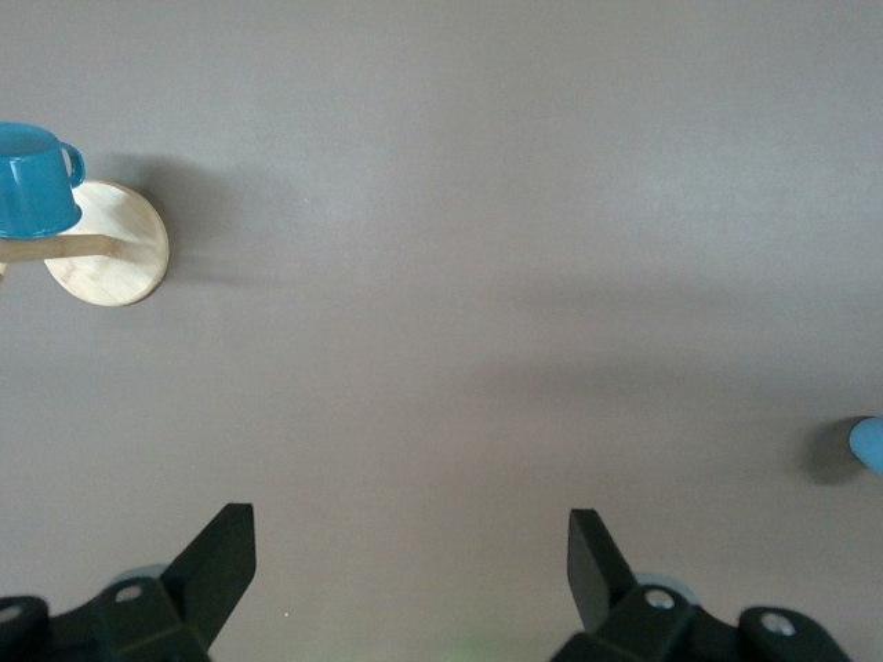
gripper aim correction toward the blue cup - 317 mm to the left, 143 mm up.
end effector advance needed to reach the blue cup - 274 mm.
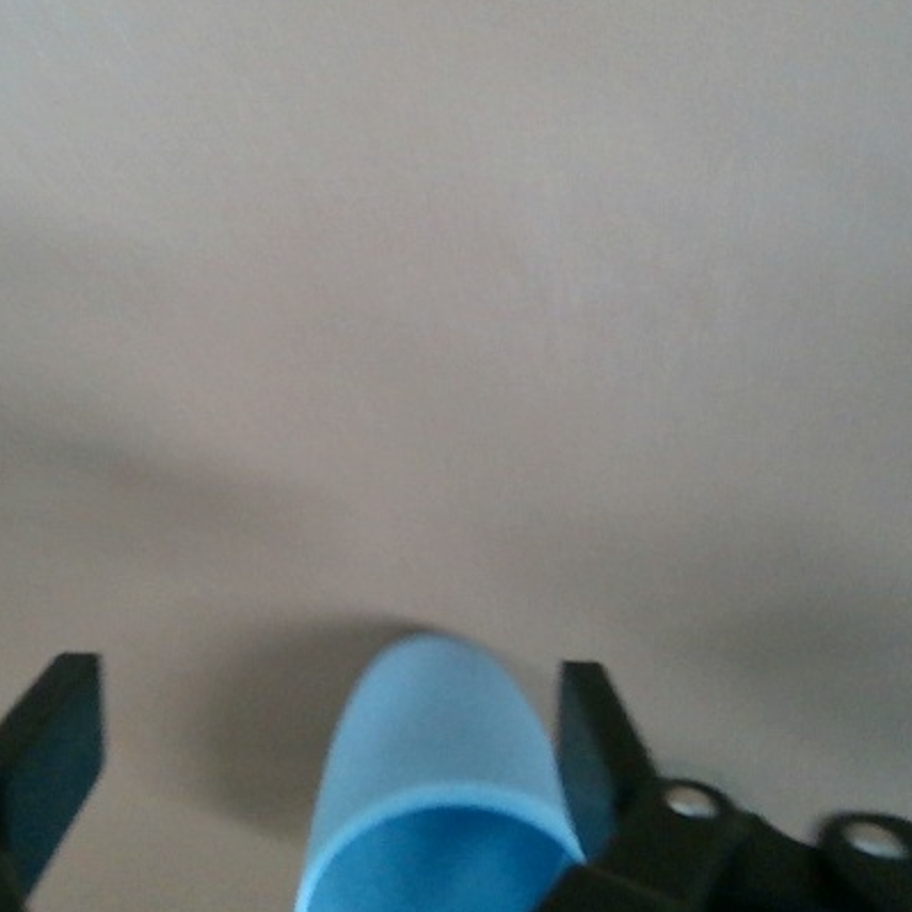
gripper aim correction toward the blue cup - 27 mm to the right, 76 mm down.
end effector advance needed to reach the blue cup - 90 mm.
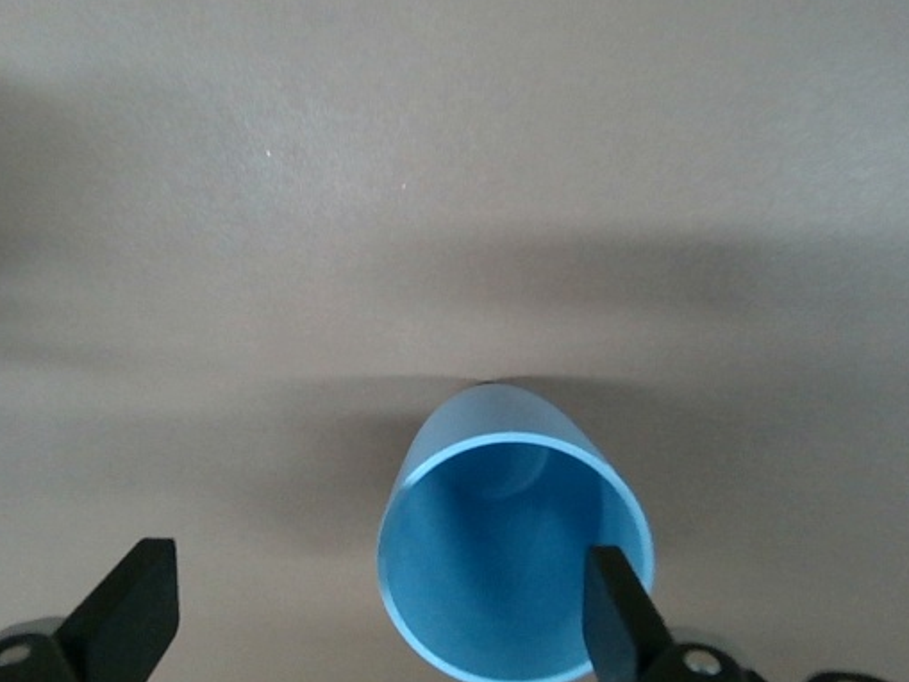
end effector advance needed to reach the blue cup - 132 mm.
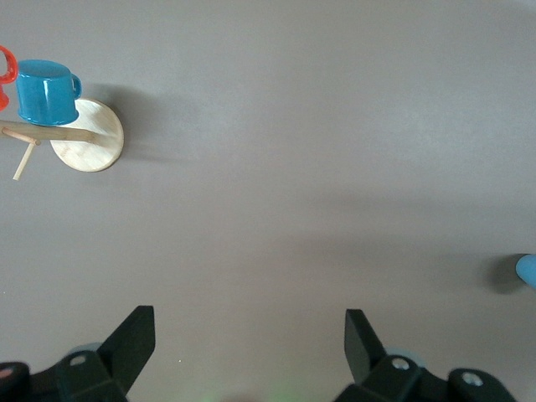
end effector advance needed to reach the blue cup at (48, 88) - 285 mm.
